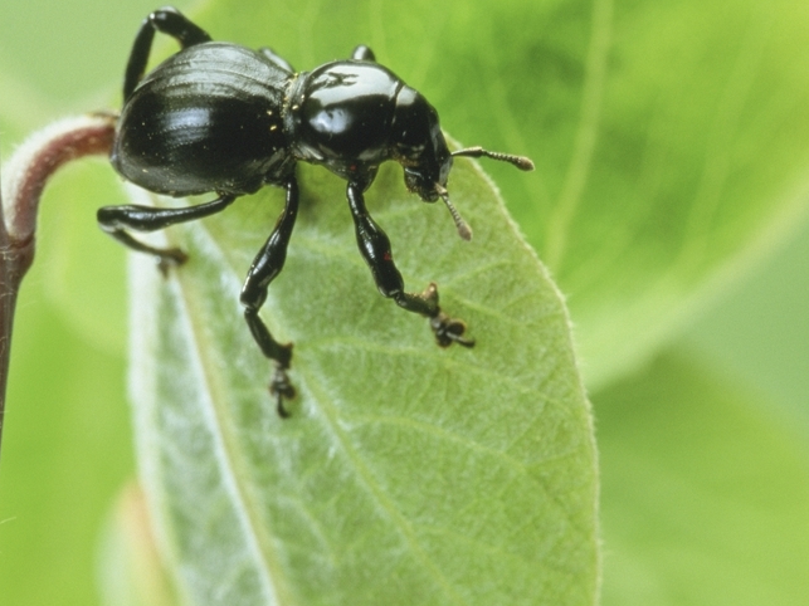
<question>How far away from the viewer does the black beetle sit? Round it. Spell it out.</question>
<answer>Six centimetres</answer>
<question>Give me the direct distance from the spot at pixel 414,211 to the black beetle seen at 267,142. Round it. Spell it out.</question>
<answer>One centimetre</answer>
<question>Give me the range from the camera to the green leaf seen at 591,40. Round it. Spell it out.</question>
<answer>Seven centimetres</answer>
<question>In the actual world, the green leaf seen at 591,40 is how far from the spot at pixel 332,125? Round it. Spell it out.</question>
<answer>One centimetre</answer>
<question>The spot at pixel 332,125 — depth? Round it. Spell it out.</question>
<answer>Six centimetres</answer>
